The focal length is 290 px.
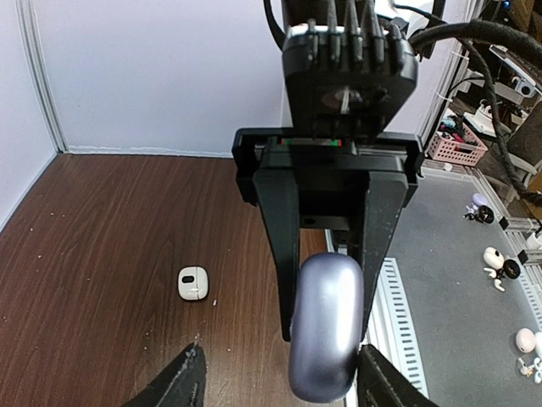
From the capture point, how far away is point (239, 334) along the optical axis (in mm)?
375

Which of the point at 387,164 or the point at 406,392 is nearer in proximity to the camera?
the point at 406,392

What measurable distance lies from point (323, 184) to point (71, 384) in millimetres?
423

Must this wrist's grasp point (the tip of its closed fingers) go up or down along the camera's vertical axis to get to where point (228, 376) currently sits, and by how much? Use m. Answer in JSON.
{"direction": "down", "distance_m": 0.163}

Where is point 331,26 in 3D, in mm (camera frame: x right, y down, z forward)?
(13, -45, 58)

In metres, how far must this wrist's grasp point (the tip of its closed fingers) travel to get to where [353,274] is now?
0.042

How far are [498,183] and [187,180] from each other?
156.7cm

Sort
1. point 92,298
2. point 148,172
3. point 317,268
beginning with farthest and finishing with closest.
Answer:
point 148,172 → point 92,298 → point 317,268

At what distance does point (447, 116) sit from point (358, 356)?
101.2 centimetres

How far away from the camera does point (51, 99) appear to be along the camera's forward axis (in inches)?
22.15

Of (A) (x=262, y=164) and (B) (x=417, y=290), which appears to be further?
(B) (x=417, y=290)

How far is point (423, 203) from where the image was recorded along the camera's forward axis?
619 mm

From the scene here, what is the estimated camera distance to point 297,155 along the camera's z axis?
13.3 centimetres

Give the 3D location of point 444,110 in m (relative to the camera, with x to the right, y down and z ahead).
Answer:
(0.407, -0.249, 0.590)

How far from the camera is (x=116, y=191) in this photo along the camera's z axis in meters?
0.544

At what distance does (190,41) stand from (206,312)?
1.734ft

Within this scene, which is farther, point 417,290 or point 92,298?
point 417,290

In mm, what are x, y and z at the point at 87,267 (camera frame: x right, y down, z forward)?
(-328, 95, 410)

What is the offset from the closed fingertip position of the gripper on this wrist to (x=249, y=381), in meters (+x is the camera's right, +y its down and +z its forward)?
(-0.039, 0.169, 0.236)

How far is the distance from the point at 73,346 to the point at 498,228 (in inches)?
36.59

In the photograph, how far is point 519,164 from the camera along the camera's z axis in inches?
45.58

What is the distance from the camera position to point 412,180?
0.147m

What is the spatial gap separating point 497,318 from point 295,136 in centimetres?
55.0

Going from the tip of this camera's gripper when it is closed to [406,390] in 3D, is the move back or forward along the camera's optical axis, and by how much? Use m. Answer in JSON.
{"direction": "back", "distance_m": 0.032}

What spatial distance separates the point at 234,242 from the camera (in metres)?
0.488

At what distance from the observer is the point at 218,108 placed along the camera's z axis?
626mm

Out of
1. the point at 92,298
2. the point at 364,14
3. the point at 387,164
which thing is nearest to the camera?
the point at 364,14
